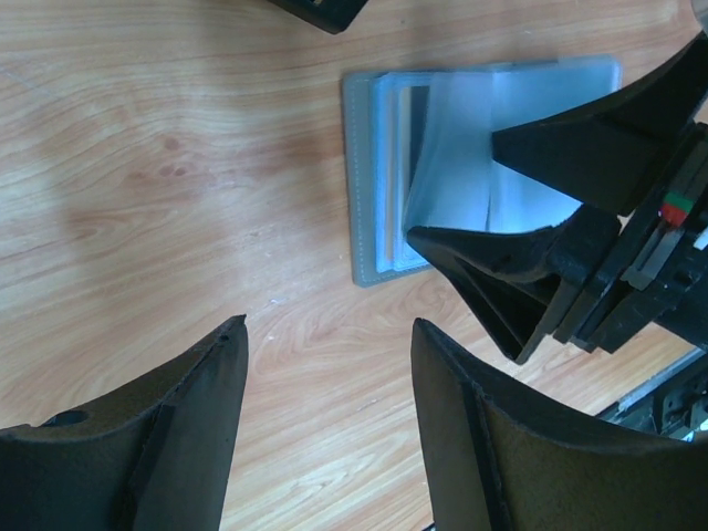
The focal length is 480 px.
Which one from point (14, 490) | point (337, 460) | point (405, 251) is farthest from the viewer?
point (337, 460)

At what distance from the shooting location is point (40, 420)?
18.7 cm

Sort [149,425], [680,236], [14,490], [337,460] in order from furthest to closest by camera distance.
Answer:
1. [337,460]
2. [680,236]
3. [149,425]
4. [14,490]

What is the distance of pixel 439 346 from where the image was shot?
11.7 cm

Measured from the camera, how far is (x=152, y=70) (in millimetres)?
179

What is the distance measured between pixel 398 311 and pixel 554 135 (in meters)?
0.118

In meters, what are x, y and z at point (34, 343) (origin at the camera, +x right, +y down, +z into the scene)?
(-0.125, 0.030, 0.180)

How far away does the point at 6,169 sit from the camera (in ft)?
0.533

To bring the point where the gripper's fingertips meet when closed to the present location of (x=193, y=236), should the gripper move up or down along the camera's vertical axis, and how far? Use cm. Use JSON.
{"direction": "up", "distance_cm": 3.1}

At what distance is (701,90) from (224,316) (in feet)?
0.669

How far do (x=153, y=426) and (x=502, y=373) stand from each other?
0.070 metres

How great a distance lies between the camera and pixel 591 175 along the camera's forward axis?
0.223m

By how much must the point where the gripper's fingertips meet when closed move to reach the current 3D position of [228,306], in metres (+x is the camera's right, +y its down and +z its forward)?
(-0.050, 0.000, 0.068)

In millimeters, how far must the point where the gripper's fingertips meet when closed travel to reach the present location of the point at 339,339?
105

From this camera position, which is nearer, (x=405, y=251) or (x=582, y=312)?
(x=582, y=312)

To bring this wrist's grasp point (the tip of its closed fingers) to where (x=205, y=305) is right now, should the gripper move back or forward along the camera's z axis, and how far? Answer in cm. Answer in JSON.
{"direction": "forward", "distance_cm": 6.2}

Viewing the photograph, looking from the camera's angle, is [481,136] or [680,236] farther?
[481,136]

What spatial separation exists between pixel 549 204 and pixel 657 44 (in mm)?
150

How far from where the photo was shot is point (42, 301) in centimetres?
17.8

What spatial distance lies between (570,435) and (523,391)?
25 millimetres

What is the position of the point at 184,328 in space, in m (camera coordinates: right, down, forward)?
(-0.076, 0.028, 0.209)

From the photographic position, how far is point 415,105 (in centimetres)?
23.3

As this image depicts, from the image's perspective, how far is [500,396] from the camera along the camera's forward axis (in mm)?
88

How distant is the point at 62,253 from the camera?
0.583 feet

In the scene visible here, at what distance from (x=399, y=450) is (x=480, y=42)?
23.9 cm

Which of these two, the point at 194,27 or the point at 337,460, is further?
the point at 337,460

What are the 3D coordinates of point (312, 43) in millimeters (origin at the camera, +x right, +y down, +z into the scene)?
(-18, -97, 208)
